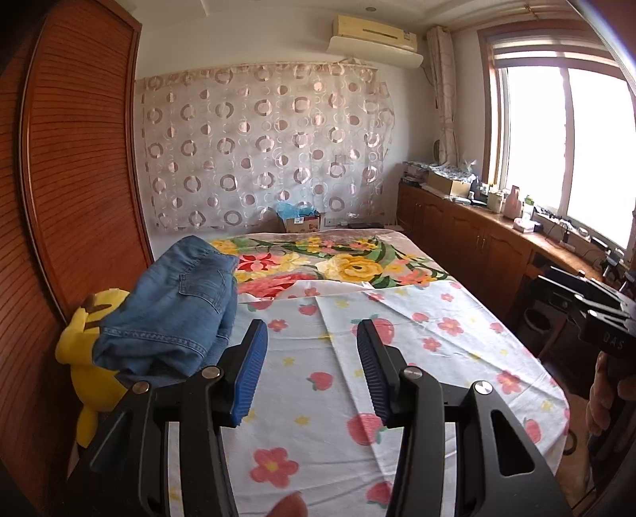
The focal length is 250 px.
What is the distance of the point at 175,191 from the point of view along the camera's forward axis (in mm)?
1769

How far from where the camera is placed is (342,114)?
1757mm

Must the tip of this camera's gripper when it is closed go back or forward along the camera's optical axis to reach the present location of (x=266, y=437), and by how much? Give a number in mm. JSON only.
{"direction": "forward", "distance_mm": 108}

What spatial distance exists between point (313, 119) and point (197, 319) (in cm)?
193.9

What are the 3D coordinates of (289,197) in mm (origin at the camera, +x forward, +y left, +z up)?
(2023, 190, 606)

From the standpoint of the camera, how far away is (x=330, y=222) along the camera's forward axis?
7.107 ft

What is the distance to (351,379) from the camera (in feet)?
1.057

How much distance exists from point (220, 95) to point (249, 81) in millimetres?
252

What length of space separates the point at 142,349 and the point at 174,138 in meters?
1.953

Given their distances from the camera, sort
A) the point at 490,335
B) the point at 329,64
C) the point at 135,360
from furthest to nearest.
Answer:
the point at 329,64 > the point at 490,335 > the point at 135,360

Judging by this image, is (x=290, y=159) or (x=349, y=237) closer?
(x=349, y=237)

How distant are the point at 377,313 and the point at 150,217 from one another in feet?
6.997

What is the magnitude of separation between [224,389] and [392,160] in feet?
7.678

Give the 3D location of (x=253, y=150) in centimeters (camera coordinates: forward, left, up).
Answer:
(176.9, 46.6, 94.7)

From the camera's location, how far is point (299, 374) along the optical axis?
1.080 ft

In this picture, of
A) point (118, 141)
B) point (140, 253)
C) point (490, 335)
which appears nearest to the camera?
point (490, 335)

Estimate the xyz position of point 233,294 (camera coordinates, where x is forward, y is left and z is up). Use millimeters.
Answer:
(402, 134, -42)

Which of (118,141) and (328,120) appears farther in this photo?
(328,120)

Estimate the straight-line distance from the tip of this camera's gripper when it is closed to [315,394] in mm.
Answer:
213

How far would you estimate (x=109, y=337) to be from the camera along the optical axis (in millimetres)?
229

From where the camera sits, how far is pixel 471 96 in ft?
4.496

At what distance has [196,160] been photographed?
1.691 metres

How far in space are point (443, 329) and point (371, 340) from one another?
385 millimetres

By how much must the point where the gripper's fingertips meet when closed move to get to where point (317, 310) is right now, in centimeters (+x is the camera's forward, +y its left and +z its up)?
(32.4, -1.0, -4.0)

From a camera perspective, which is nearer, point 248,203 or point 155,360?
point 155,360

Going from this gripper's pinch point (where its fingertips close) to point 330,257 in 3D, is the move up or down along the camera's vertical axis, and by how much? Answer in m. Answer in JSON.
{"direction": "up", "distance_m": 0.096}

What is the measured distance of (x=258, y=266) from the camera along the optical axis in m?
1.163
